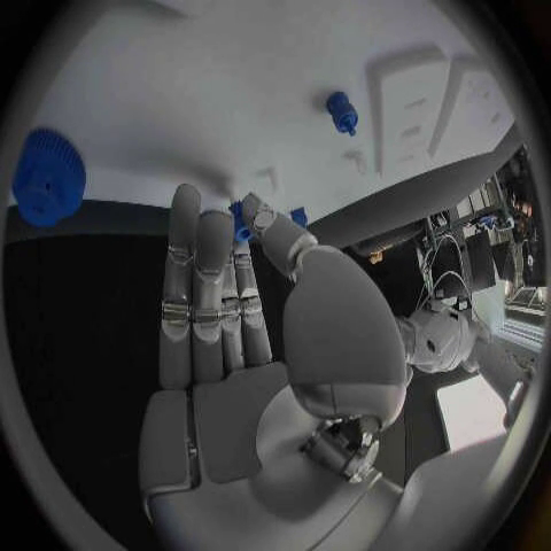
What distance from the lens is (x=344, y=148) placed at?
102mm

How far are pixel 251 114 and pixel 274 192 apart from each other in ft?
0.26

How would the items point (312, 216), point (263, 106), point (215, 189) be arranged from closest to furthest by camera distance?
1. point (263, 106)
2. point (215, 189)
3. point (312, 216)

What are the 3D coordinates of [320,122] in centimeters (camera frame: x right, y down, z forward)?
(3.1, -7.7, 7.6)

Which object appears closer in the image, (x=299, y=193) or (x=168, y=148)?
(x=168, y=148)

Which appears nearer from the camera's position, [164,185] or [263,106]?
[263,106]

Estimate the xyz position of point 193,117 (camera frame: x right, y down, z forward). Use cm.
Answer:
(-3.8, -6.1, 5.5)

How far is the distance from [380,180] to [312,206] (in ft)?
0.31

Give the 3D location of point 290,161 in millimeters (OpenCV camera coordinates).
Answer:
(15, -70, 107)

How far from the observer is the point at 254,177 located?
0.11m

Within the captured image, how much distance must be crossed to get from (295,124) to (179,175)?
7.8 cm

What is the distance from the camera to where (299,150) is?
0.10 metres

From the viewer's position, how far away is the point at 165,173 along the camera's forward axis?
78 mm

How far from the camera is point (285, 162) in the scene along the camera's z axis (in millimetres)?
107

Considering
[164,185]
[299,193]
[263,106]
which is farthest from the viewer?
[299,193]

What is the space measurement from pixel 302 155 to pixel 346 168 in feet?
0.18

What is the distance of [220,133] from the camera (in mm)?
70

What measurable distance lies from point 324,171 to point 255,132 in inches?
3.10

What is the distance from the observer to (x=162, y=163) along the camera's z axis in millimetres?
70

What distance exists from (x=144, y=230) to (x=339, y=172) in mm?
206

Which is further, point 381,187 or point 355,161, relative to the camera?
point 381,187

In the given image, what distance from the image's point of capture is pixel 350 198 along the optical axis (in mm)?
193

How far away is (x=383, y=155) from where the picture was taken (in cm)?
10.3
